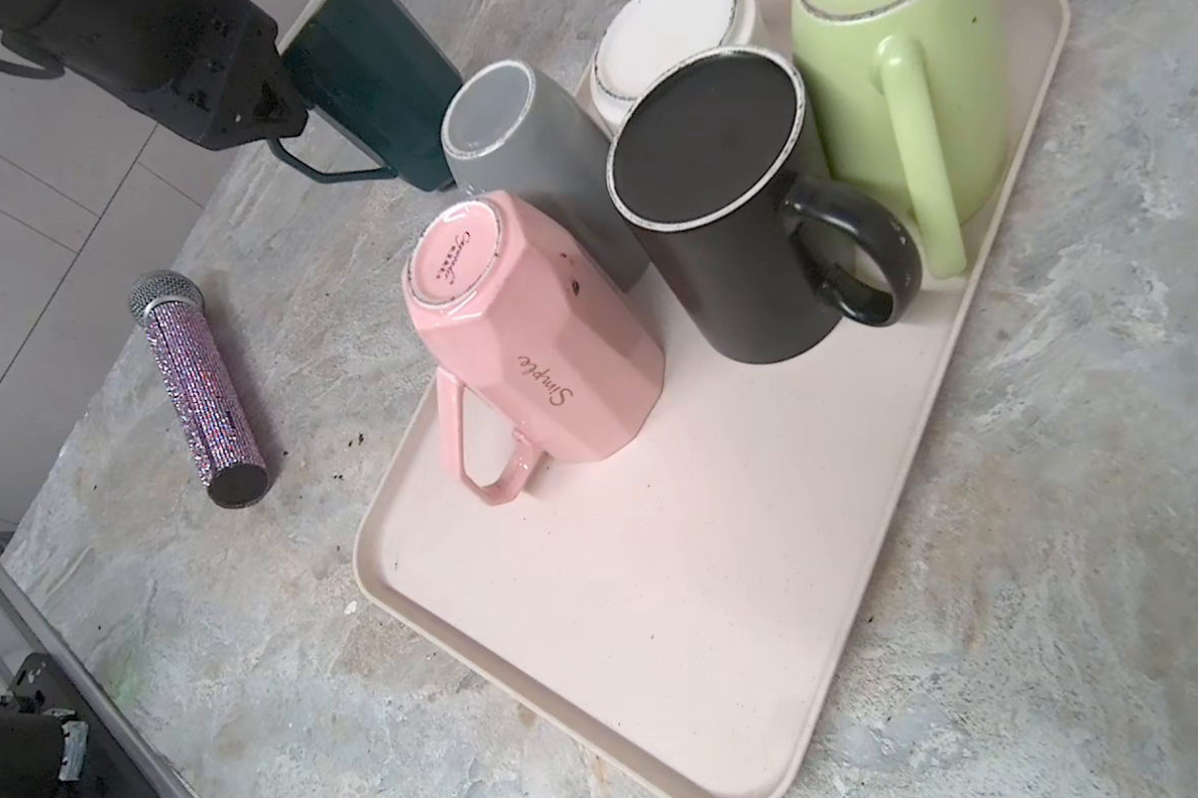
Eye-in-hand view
(1) Planning a pinch grasp on the pink mug at column 529, row 329: how wide is it in m? Use a full sentence.
Solution: Edge to edge, the pink mug at column 529, row 329 spans 0.086 metres.
(2) Would a ruler show the black mug at column 718, row 170 as wider than 0.097 metres? Return a boolean.
Solution: false
(3) Work out whether the teal mug at column 375, row 78 or the black mug at column 718, row 170 is the more distant one. Use a full sentence.
Solution: From the camera's viewpoint, the farther of the teal mug at column 375, row 78 and the black mug at column 718, row 170 is the teal mug.
(4) How far off is the tray from whoever took this picture in m? Use a full sentence.
Solution: The scene depth at the tray is 0.307 metres.
(5) Depth check: which is nearer the camera, the green mug at column 900, row 19 or the white mug at column 691, row 11? Use a full sentence.
Solution: Looking at the green mug at column 900, row 19 and the white mug at column 691, row 11, what sits nearer the lens is the green mug.
